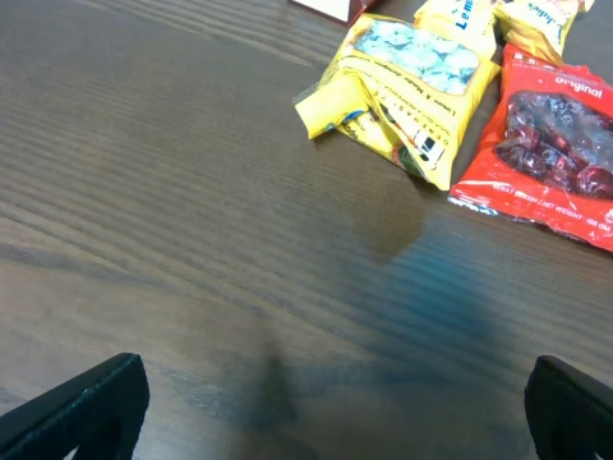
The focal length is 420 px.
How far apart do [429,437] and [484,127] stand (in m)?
0.196

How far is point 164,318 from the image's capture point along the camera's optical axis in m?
0.194

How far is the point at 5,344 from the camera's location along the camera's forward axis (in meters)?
0.185

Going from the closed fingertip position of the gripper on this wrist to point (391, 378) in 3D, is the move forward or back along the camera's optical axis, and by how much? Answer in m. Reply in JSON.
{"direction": "forward", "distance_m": 0.089}

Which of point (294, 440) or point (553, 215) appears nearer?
point (294, 440)

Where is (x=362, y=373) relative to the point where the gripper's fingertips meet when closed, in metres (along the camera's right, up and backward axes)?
(0.020, -0.031, -0.090)

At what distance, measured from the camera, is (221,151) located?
24.7 cm

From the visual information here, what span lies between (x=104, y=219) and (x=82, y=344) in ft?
0.212

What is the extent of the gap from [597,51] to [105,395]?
412 millimetres

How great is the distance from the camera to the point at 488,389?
18.4cm

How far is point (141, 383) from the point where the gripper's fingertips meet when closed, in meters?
0.043

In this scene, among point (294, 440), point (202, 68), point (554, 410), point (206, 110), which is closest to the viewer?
point (554, 410)

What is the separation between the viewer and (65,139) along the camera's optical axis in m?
0.245

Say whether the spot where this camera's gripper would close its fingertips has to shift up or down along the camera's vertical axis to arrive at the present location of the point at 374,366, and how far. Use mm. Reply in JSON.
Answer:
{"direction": "down", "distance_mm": 28}

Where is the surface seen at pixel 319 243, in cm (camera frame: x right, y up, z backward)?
(0.7, -0.7, -21.8)

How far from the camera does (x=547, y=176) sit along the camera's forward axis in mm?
218

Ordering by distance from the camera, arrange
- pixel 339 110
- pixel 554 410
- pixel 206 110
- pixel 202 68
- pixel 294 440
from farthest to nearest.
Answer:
1. pixel 202 68
2. pixel 206 110
3. pixel 339 110
4. pixel 294 440
5. pixel 554 410

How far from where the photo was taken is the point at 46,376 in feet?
0.588

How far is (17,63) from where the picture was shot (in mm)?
275

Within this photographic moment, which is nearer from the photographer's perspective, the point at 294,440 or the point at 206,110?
the point at 294,440

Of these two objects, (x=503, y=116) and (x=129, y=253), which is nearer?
(x=129, y=253)

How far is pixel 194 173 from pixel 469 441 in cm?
19.2

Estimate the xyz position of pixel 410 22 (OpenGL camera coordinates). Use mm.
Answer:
(84, 167, -327)

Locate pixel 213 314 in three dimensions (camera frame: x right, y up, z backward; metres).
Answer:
(-0.043, -0.039, -0.196)

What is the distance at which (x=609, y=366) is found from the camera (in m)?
0.191

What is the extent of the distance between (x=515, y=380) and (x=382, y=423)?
0.067m

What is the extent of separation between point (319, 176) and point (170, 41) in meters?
0.155
